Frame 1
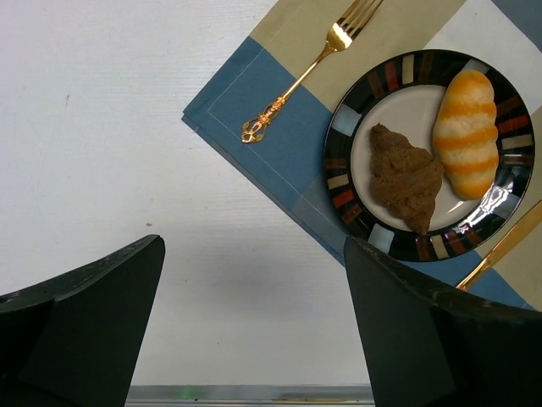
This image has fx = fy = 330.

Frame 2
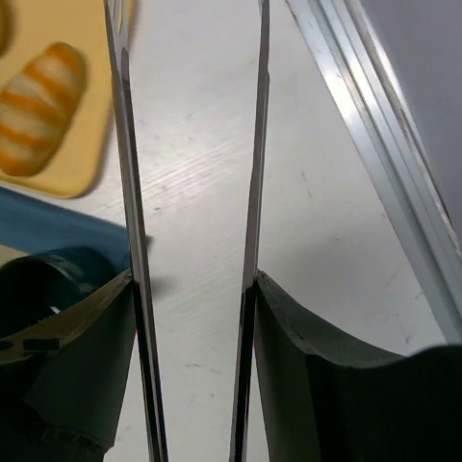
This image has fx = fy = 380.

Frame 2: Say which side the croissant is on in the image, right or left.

left

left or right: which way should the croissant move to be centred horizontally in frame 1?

left

